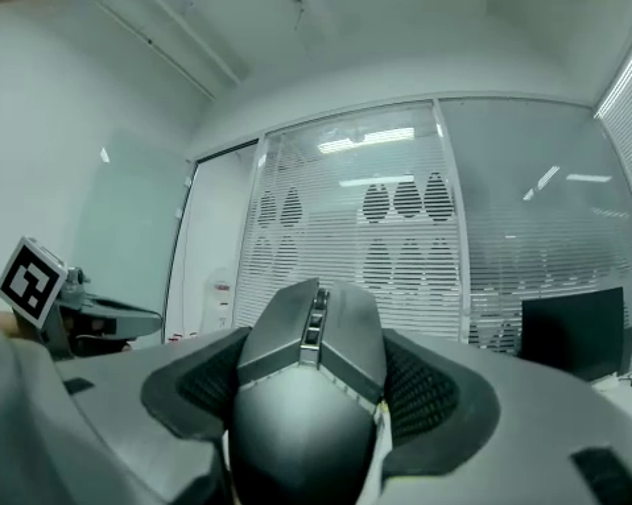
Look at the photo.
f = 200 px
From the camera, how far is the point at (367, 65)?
Roughly 107.9 cm from the viewpoint.
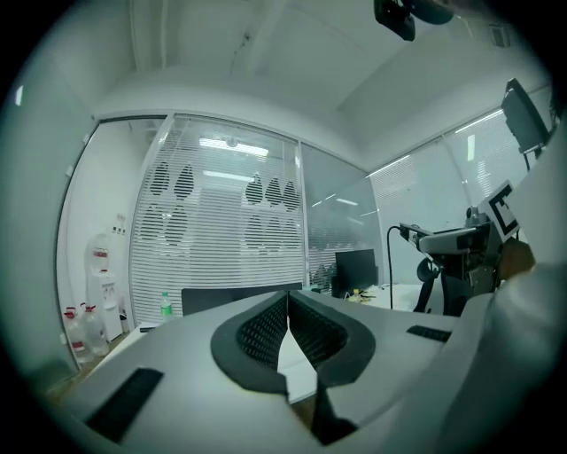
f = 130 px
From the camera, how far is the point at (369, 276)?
Roughly 112.0 cm from the viewpoint.
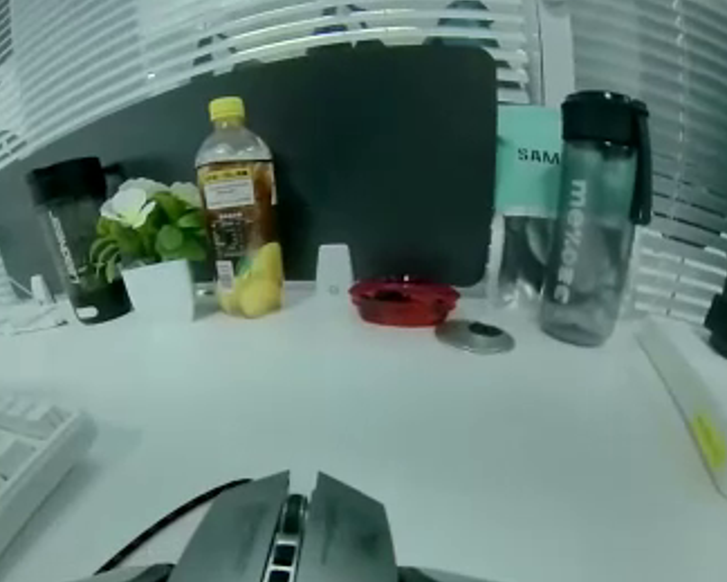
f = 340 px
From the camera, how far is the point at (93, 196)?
Roughly 31.3 cm from the viewpoint.
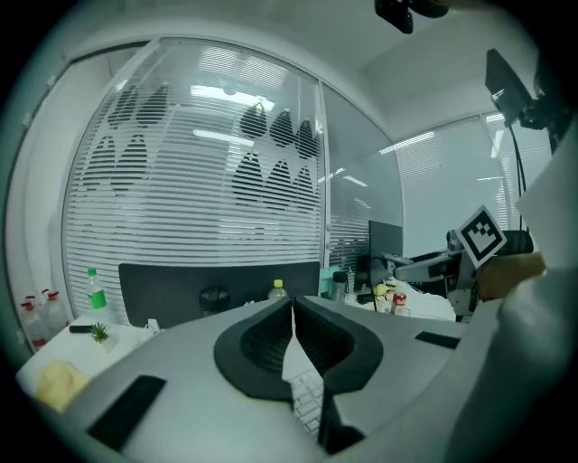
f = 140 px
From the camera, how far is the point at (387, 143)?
Roughly 122.6 cm from the viewpoint.
